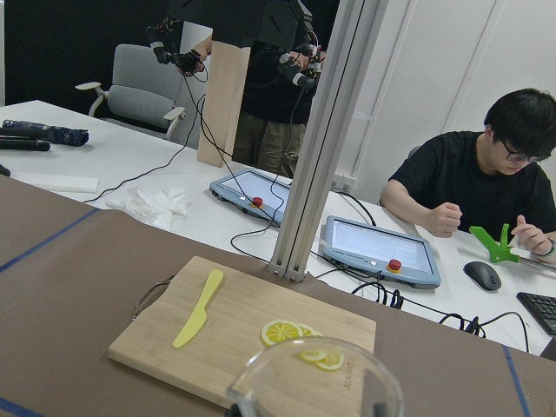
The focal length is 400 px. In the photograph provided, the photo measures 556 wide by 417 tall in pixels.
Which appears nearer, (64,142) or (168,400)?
(168,400)

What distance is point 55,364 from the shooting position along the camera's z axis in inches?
19.03

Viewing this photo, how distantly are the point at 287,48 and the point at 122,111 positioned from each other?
1.601m

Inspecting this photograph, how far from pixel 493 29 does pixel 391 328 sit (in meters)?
2.083

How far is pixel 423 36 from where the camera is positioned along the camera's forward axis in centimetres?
222.4

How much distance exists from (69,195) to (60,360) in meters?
0.619

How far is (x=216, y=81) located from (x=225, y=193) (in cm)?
37.9

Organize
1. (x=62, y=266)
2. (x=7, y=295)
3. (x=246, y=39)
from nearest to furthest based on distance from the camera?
(x=7, y=295)
(x=62, y=266)
(x=246, y=39)

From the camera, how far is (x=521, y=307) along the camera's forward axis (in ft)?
3.338

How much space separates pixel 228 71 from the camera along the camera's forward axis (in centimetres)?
124.7

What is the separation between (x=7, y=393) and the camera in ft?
1.444

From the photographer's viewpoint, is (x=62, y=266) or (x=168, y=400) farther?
(x=62, y=266)

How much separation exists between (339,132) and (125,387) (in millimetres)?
443

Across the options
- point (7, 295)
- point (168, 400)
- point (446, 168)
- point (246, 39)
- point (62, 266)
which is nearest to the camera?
point (168, 400)

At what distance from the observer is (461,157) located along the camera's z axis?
132.5 cm

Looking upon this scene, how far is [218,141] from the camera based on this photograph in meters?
1.348

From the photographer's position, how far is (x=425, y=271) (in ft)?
3.309

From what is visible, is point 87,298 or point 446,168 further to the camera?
point 446,168

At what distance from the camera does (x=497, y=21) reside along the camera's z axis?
2.114 meters

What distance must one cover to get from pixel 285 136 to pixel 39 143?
89.2 centimetres

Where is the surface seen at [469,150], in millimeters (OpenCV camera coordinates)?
(624, -185, 1315)

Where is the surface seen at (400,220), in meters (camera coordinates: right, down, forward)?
(0.397, 0.043, 1.316)

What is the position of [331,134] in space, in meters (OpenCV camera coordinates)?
(0.079, -0.110, 0.603)
